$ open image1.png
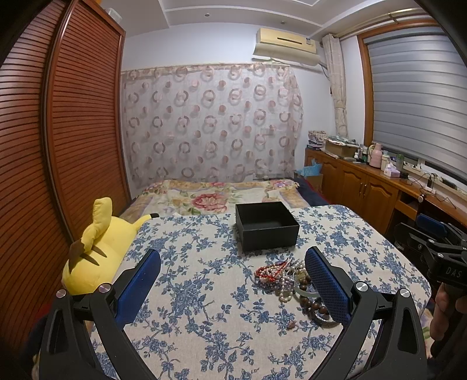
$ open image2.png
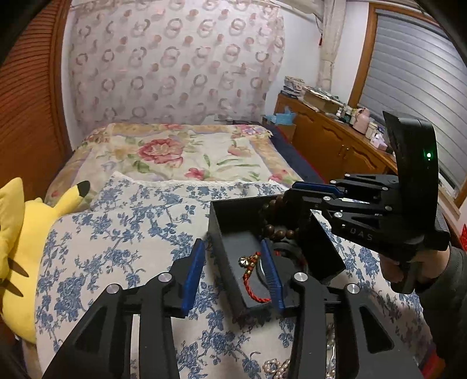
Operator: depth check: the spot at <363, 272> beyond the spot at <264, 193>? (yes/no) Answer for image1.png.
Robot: no
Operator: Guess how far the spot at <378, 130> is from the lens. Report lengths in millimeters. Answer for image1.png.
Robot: Estimated at 1425 mm.
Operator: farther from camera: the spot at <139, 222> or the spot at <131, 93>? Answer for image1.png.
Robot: The spot at <131, 93> is farther.
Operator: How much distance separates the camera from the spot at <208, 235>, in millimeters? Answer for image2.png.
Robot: The depth is 241 mm.
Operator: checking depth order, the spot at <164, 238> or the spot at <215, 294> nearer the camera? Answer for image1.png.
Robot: The spot at <215, 294> is in front.
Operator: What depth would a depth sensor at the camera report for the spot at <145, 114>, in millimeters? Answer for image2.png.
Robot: That's 1587 mm.
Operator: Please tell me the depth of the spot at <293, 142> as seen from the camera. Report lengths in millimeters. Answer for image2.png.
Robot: The depth is 1818 mm.
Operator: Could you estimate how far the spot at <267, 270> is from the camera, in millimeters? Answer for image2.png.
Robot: Somewhere near 88 mm.
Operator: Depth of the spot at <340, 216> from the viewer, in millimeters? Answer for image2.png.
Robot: Somewhere near 126 mm.
